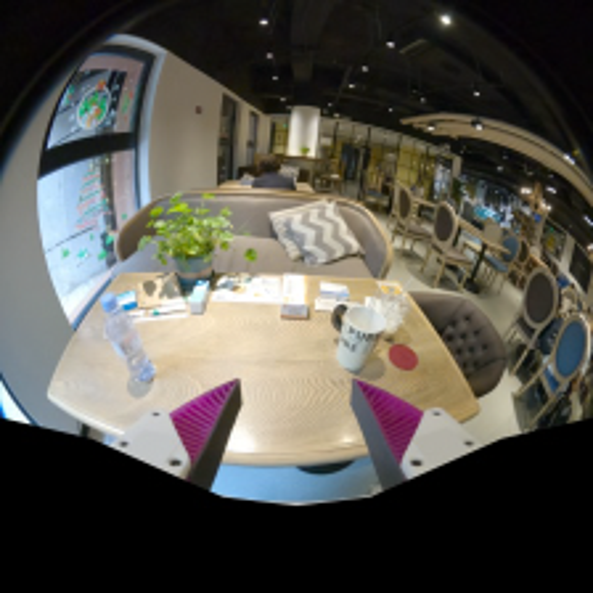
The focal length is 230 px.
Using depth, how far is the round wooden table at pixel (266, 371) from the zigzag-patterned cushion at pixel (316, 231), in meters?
1.101m.
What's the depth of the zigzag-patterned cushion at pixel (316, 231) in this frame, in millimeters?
1413mm.
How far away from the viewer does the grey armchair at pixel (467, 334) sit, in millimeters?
855mm.
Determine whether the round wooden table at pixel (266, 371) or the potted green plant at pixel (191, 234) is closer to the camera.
The round wooden table.
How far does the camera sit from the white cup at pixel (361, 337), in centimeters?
44.5cm.
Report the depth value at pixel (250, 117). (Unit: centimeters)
419.6cm.
